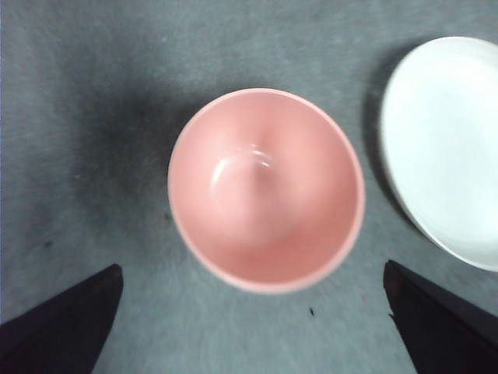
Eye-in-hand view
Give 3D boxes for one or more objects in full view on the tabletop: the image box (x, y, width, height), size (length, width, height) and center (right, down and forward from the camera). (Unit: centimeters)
1. pink cup: [168, 88, 197, 205], [12.1, 11.7, 5.5], [0.7, 0.4, 23.7] cm

